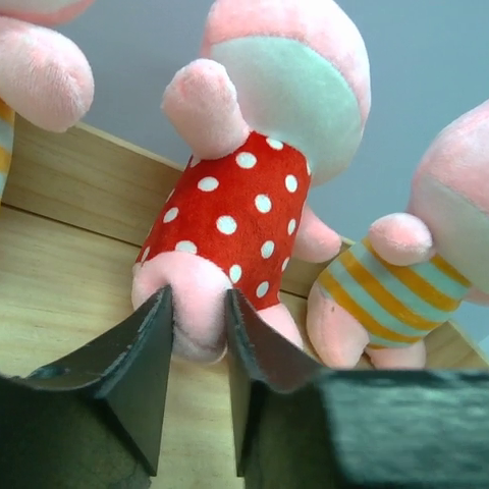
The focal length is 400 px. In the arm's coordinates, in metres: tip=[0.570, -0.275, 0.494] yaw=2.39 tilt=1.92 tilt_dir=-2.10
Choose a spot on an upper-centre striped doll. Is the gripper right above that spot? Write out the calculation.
Upper-centre striped doll: pixel (467, 239)
Going straight down, the gripper lands at: (201, 295)
Gap right in the image ≈ 0.114 m
Gap up in the image ≈ 0.056 m
Image right, in the arm's axes = (cos(yaw), sin(yaw)) = (cos(2.39), sin(2.39)) = (-0.731, 0.683)
Image up, in the arm's axes = (-sin(yaw), cos(yaw)) = (-0.683, -0.731)
Move = gap right × image right + gap up × image up = 0.114 × (-0.731, 0.683) + 0.056 × (-0.683, -0.731) = (-0.122, 0.037) m
Target = tip + move = (0.570, -0.275) + (-0.122, 0.037) = (0.448, -0.238) m
Distance to move = √((-0.122)² + 0.037²) = 0.127 m
Lined up (within 0.02 m)? 0.127 ≥ 0.02, so no
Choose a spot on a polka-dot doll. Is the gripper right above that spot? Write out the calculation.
Polka-dot doll: pixel (270, 109)
Going straight down, the gripper lands at: (201, 295)
Gap right in the image ≈ -0.006 m (measured in the arm's xy plane; from this camera angle, the point appears right of the landing spot)
Gap up in the image ≈ 0.053 m
Image right, in the arm's axes = (cos(yaw), sin(yaw)) = (cos(2.39), sin(2.39)) = (-0.731, 0.683)
Image up, in the arm's axes = (-sin(yaw), cos(yaw)) = (-0.683, -0.731)
Move = gap right × image right + gap up × image up = -0.006 × (-0.731, 0.683) + 0.053 × (-0.683, -0.731) = (-0.032, -0.043) m
Target = tip + move = (0.570, -0.275) + (-0.032, -0.043) = (0.538, -0.318) m
Distance to move = √((-0.032)² + (-0.043)²) = 0.054 m
Lined up (within 0.02 m)? 0.054 ≥ 0.02, so no
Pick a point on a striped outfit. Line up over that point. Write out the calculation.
Striped outfit: pixel (398, 303)
Going straight down, the gripper lands at: (201, 295)
Gap right in the image ≈ 0.120 m
Gap up in the image ≈ 0.067 m
Image right, in the arm's axes = (cos(yaw), sin(yaw)) = (cos(2.39), sin(2.39)) = (-0.731, 0.683)
Image up, in the arm's axes = (-sin(yaw), cos(yaw)) = (-0.683, -0.731)
Move = gap right × image right + gap up × image up = 0.120 × (-0.731, 0.683) + 0.067 × (-0.683, -0.731) = (-0.133, 0.033) m
Target = tip + move = (0.570, -0.275) + (-0.133, 0.033) = (0.437, -0.242) m
Distance to move = √((-0.133)² + 0.033²) = 0.137 m
Lined up to begin with (within 0.02 m)? 0.137 ≥ 0.02, so no
